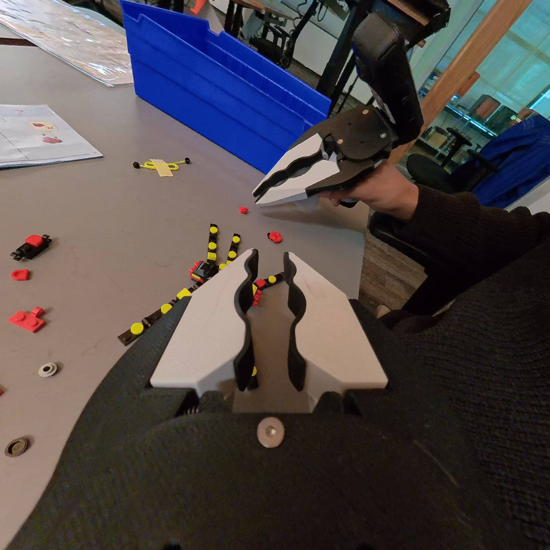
How far does the camera sit from the spot at (112, 86) (mm)? 360 mm
Let me know the depth of the spot at (402, 361). (Unit: mm) 70 mm
Estimate, in the real 3D scene, the distance from the spot at (402, 361) to the spot at (530, 97). (Unit: mm) 6657 mm
Which of the spot at (256, 322) and the spot at (418, 177) is at the greater distance from the camera? the spot at (418, 177)
From where this photo was taken, how far away is the spot at (530, 97) (mm)? 3998 mm
What distance is the spot at (549, 192) from the camera at (mm)? 2009 mm
